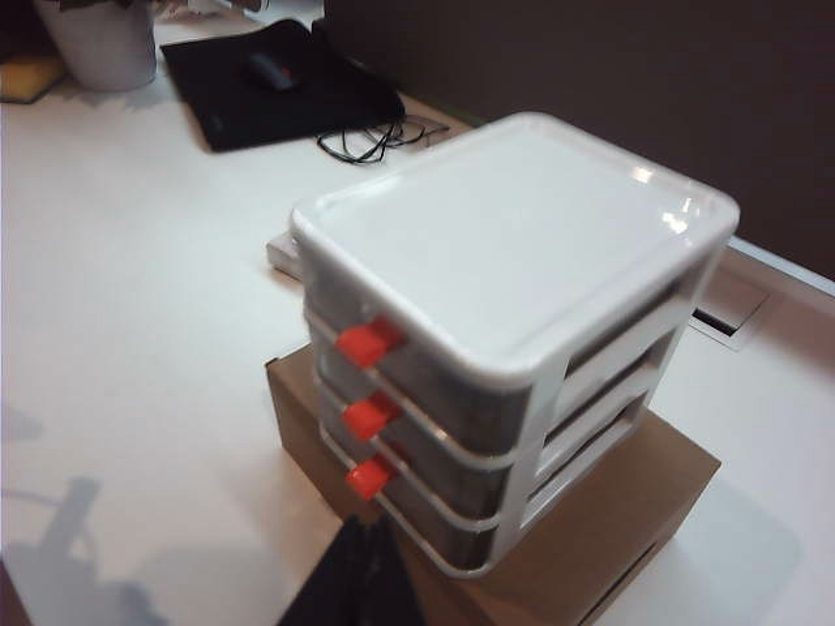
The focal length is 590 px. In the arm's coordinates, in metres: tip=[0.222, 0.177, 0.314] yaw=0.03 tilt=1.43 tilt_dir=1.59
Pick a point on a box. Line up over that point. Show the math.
Box: at (561, 577)
Where the gripper would land: below the picture
Offset right in the picture: about 0.092 m
Offset up in the picture: about 0.095 m
Picture right, in the arm's axes = (cos(yaw), sin(yaw)) = (cos(0.03), sin(0.03)) = (1.000, 0.030)
Picture up, in the arm's axes = (-sin(yaw), cos(yaw)) = (-0.030, 1.000)
Move = offset right * picture right + offset up * picture up = 0.092 * (1.000, 0.030) + 0.095 * (-0.030, 1.000) = (0.089, 0.098) m
Target = tip + move = (0.222, 0.177) + (0.089, 0.098) = (0.311, 0.275) m
Distance to move = sqrt(0.089^2 + 0.098^2) = 0.132 m
Lined up before the move (within 0.02 m)? 0.132 >= 0.02, so no
